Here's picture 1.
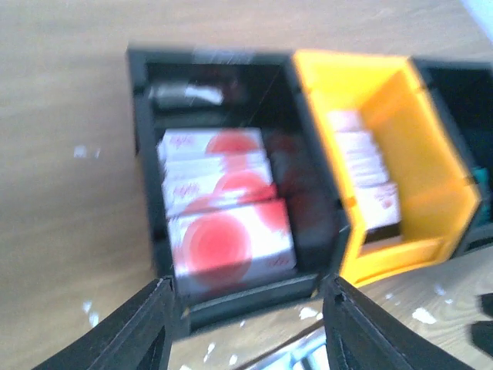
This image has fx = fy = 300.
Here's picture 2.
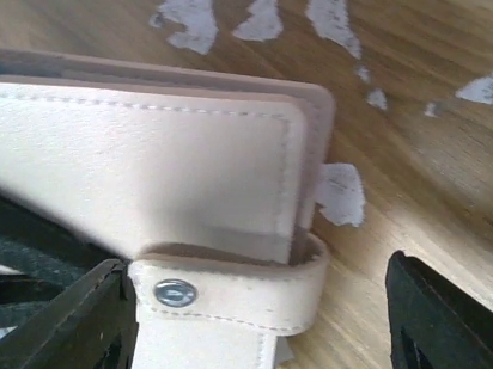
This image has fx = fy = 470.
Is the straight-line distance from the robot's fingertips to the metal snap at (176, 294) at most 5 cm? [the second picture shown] yes
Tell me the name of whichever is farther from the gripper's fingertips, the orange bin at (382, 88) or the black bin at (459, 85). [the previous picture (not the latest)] the black bin
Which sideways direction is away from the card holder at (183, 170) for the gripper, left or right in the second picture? right
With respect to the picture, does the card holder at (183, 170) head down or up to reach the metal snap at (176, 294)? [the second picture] down
